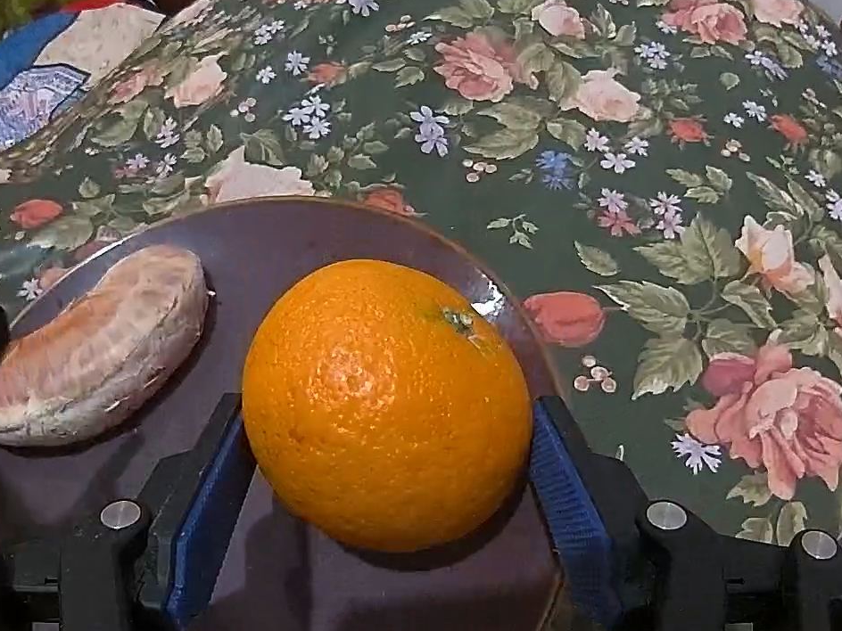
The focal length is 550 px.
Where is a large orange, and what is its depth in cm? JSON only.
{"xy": [383, 400], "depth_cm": 9.2}
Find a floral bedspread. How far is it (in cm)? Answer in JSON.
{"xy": [711, 208], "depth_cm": 19.5}
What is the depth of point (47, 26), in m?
0.784
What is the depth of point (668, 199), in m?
0.203
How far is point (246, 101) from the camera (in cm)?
29.3
